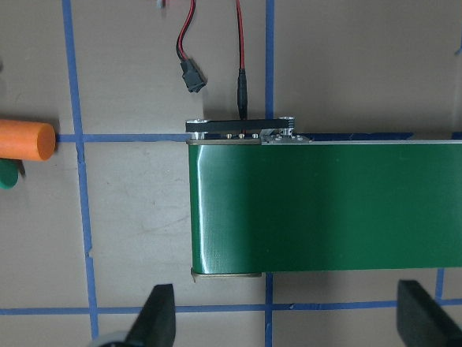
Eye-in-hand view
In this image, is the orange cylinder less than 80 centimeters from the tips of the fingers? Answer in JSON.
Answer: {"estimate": true}
